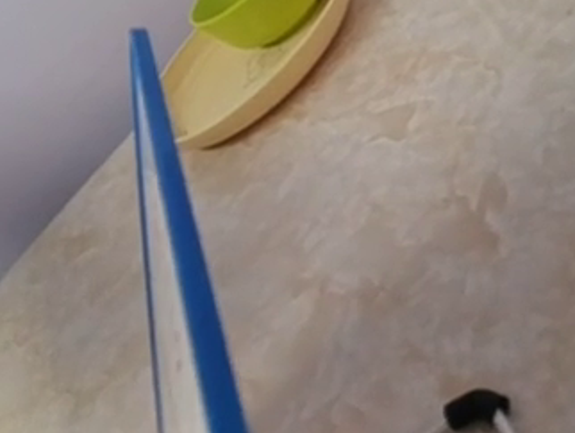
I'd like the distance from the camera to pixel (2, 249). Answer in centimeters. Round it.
Looks like 84 cm.

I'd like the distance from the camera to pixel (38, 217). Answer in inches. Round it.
Pixel (38, 217) sits about 33 in away.

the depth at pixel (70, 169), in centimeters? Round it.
84 cm from the camera.

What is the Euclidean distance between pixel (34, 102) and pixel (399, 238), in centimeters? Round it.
About 48 cm.

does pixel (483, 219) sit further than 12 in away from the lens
yes

